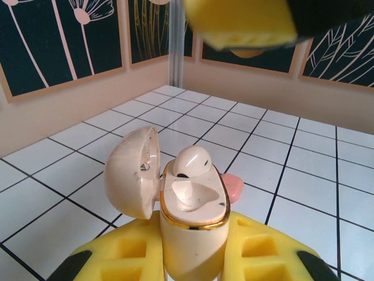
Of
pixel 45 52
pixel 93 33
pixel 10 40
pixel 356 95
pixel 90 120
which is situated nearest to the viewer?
pixel 10 40

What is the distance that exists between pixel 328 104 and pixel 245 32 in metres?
0.74

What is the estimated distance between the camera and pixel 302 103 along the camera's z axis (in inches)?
29.39

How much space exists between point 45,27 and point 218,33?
50.7 cm

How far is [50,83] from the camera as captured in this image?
1.658 feet

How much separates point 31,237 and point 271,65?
2.485 ft

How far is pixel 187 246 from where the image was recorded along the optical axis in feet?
0.21

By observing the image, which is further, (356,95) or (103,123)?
(356,95)

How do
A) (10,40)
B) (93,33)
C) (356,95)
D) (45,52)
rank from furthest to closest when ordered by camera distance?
(356,95) > (93,33) > (45,52) > (10,40)

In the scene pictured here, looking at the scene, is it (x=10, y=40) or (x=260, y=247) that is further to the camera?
(x=10, y=40)

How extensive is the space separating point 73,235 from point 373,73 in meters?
0.81

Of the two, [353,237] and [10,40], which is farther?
[10,40]

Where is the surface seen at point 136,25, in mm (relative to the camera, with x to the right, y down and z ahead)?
(-147, -345, 682)

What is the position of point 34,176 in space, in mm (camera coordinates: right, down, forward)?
(-277, 63, 419)

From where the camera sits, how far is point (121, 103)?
2.373 ft

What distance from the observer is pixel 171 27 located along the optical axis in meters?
0.83

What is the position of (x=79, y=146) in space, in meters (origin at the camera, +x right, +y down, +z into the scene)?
(-0.237, 0.009, 0.511)

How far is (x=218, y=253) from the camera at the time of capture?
67mm

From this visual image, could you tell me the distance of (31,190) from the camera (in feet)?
1.28

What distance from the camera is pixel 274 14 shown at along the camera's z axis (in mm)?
100

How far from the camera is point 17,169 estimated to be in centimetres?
43.3

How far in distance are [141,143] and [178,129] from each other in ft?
1.73

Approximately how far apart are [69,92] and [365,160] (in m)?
0.71
